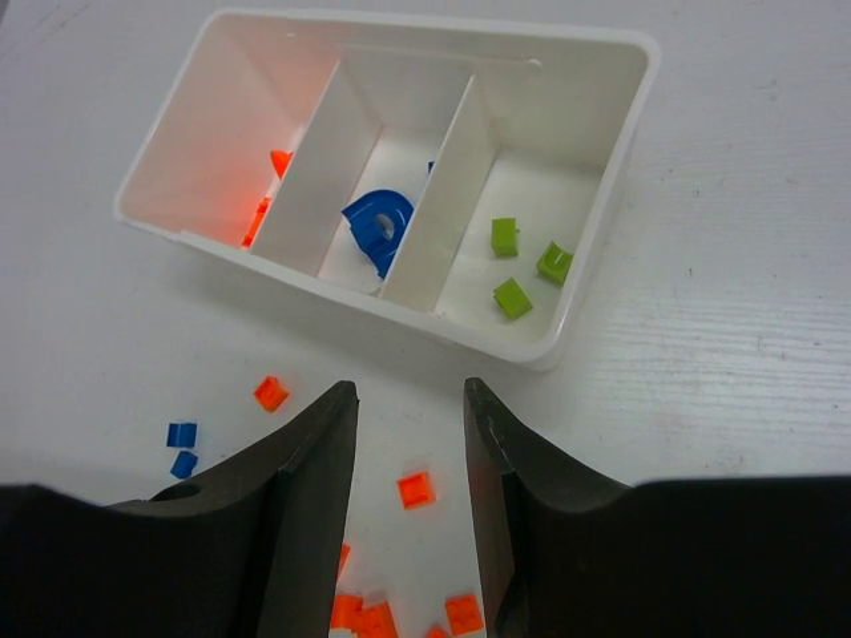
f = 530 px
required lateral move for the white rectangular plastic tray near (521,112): right
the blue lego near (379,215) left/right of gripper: left
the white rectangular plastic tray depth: 0.273 m
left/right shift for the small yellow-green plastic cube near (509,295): right: 0.048 m
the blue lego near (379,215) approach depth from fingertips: 0.175 m
